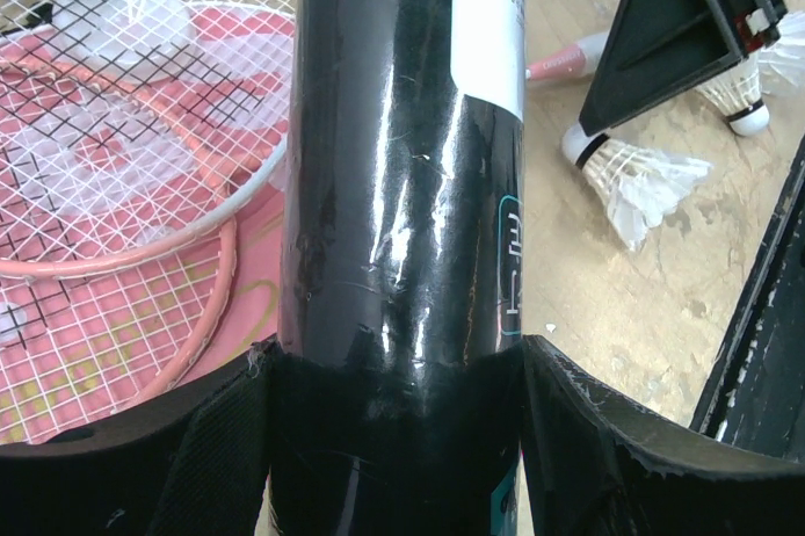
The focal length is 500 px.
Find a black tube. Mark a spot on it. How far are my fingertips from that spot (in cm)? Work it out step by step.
Where the fingertips would meet: at (412, 346), depth: about 14.8 cm
Black tube: at (396, 391), depth: about 10.4 cm
Forward = object depth - fingertip depth = 10.4 - 14.8 = -4.4 cm
Right of the fingertips: about -0.1 cm
Down from the fingertips: about 0.2 cm
Straight-line distance = sqrt(forward^2 + right^2 + down^2) = sqrt((-4.4)^2 + (-0.1)^2 + 0.2^2) = 4.4 cm
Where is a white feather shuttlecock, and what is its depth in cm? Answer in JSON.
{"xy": [788, 59], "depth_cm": 39.7}
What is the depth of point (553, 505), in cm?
11.3
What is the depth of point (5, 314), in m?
0.20
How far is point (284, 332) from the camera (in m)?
0.12
